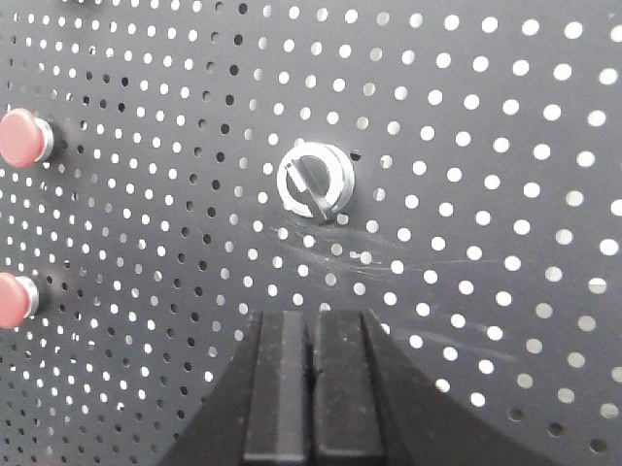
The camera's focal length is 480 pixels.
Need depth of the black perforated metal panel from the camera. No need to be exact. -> 22 centimetres
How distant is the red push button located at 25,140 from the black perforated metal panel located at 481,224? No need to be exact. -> 29 centimetres
